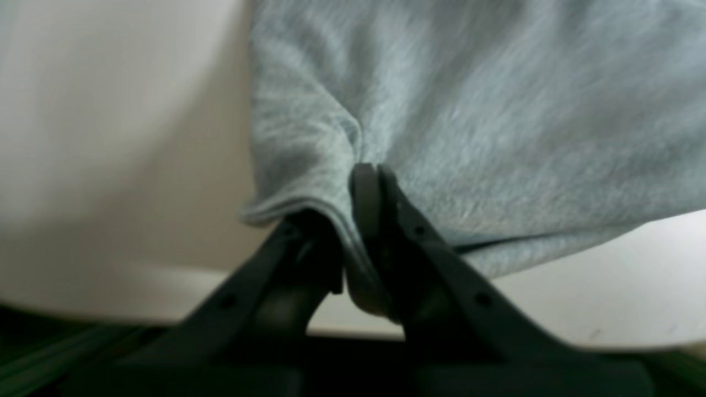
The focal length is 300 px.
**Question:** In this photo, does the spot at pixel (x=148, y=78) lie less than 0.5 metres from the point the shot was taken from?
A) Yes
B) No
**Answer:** A

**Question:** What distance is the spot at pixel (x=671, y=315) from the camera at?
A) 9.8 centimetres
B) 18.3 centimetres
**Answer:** B

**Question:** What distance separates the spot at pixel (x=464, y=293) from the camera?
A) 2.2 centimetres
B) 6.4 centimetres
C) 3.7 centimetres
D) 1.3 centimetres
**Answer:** B

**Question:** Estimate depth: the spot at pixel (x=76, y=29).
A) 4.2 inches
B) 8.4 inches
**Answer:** B

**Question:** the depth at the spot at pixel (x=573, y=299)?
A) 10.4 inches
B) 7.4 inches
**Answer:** B

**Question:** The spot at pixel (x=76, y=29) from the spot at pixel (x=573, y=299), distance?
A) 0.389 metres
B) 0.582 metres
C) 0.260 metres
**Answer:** A

